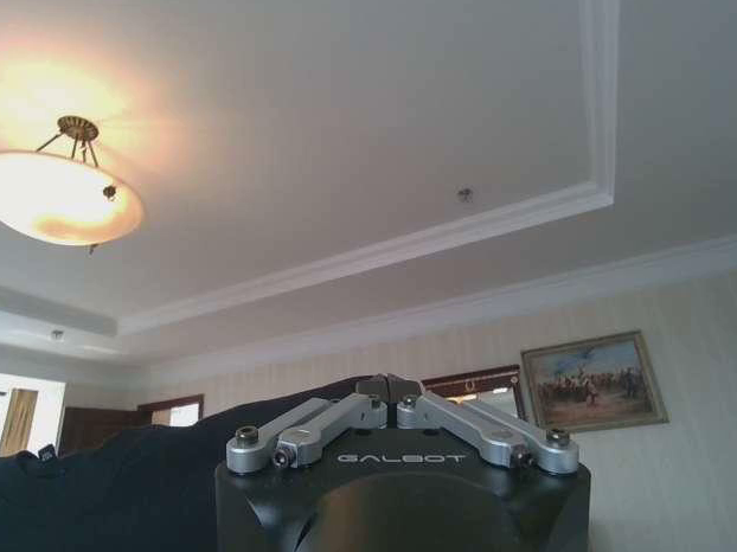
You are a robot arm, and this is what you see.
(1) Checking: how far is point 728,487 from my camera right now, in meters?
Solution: Around 2.64 m.
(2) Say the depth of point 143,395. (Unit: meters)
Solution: Around 4.81 m.
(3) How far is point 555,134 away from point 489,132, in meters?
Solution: Around 0.32 m.
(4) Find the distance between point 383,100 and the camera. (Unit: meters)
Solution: Around 1.85 m.
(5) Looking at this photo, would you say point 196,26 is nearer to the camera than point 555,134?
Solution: Yes.
